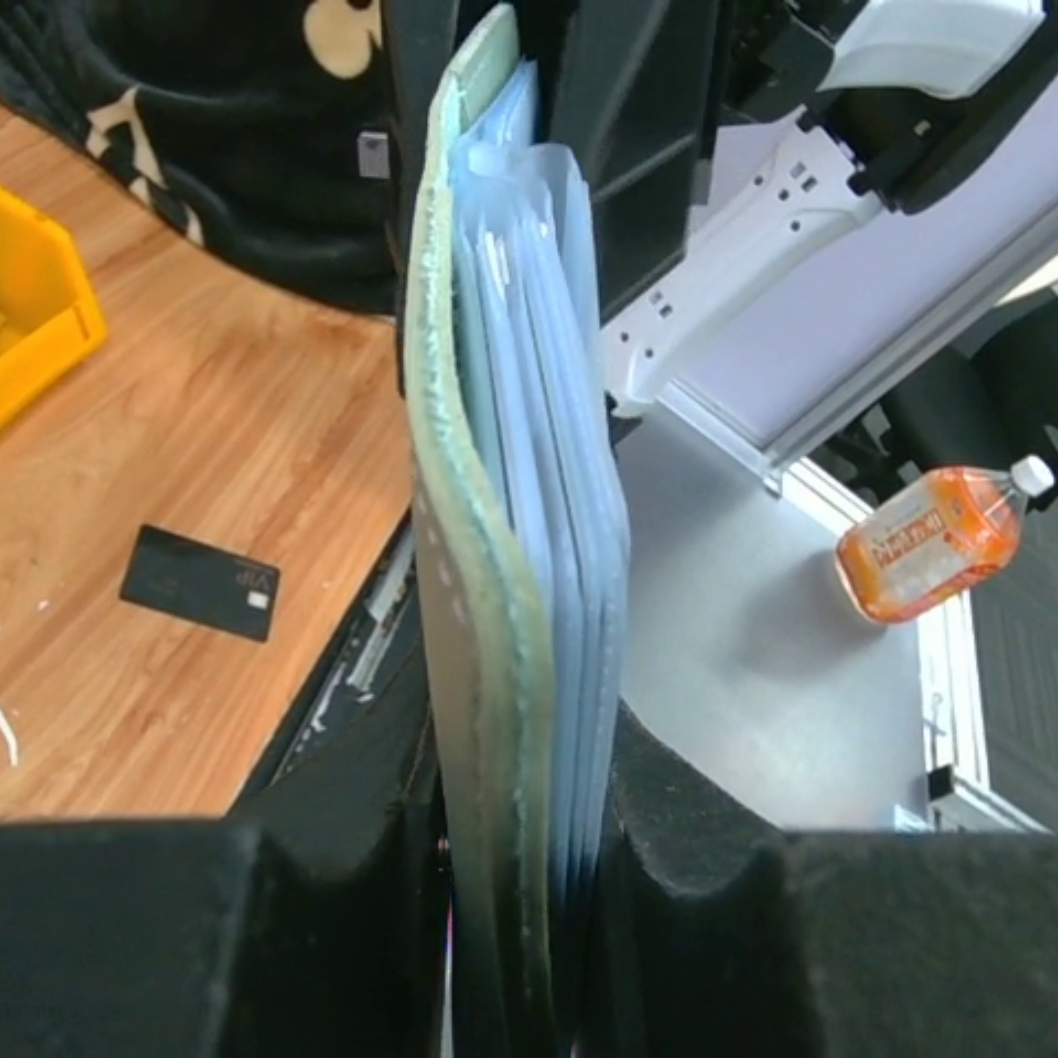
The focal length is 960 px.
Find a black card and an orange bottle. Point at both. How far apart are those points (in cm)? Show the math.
Black card: at (199, 583), depth ≈ 54.8 cm
Orange bottle: at (926, 541), depth ≈ 84.7 cm
Gap across the image ≈ 54.8 cm
Depth gap = 84.7 - 54.8 = 29.9 cm
Straight-line distance = sqrt(gap across the image^2 + depth gap^2) = sqrt(54.8^2 + 29.9^2) = 62.4 cm
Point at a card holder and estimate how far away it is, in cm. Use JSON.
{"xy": [508, 441], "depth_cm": 7.9}
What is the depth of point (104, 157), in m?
0.671
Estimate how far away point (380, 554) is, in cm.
63.2
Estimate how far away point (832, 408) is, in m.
0.921
